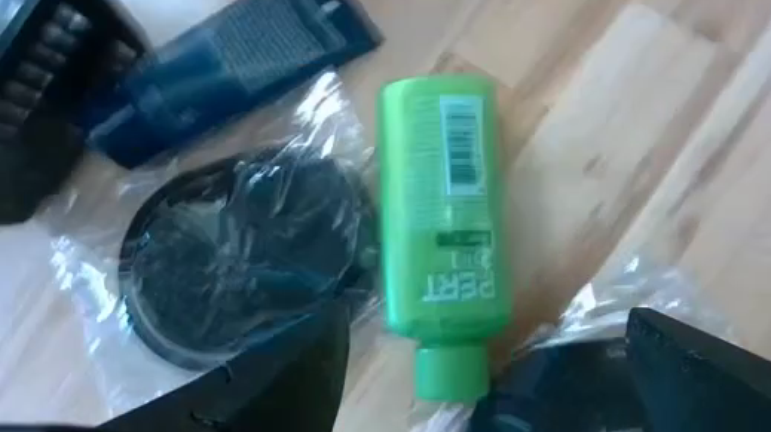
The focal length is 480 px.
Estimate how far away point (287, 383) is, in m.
0.07
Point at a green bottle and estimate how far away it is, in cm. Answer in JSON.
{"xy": [440, 226], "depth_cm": 14.4}
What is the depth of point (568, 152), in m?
0.17
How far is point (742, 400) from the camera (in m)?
0.07
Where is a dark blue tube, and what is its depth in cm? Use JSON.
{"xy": [247, 48], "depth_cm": 17.0}
